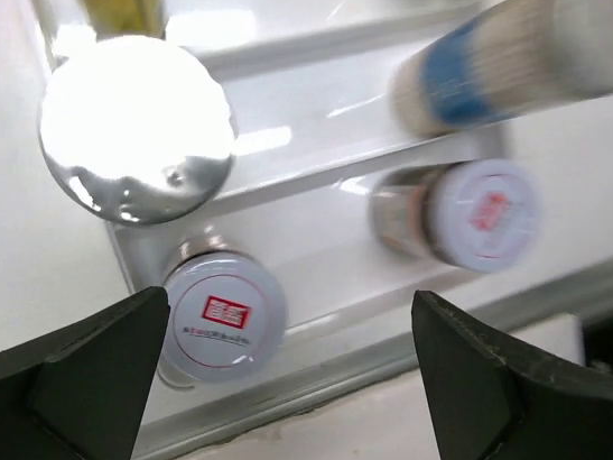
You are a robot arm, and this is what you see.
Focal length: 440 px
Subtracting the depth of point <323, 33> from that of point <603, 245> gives 84mm.
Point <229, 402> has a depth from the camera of 315mm.
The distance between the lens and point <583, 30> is 190mm.
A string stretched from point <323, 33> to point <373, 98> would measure 57mm.
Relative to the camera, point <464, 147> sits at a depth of 349mm.
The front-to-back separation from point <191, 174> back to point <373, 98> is 178mm.
